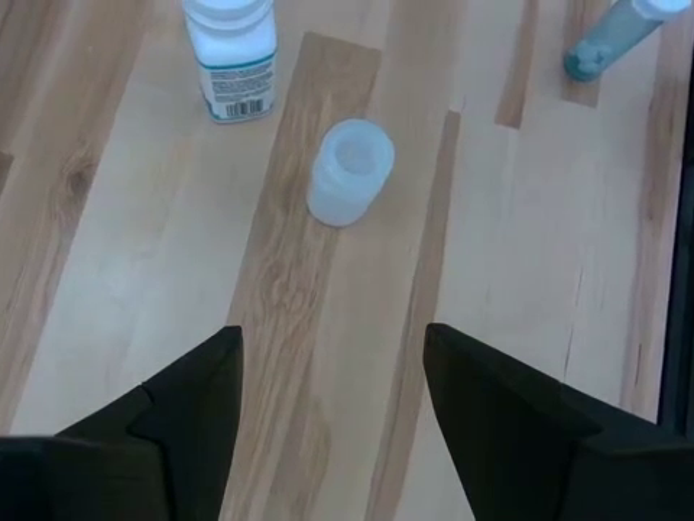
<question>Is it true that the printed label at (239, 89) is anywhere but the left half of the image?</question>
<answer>no</answer>
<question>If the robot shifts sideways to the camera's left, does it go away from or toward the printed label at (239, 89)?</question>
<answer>toward</answer>
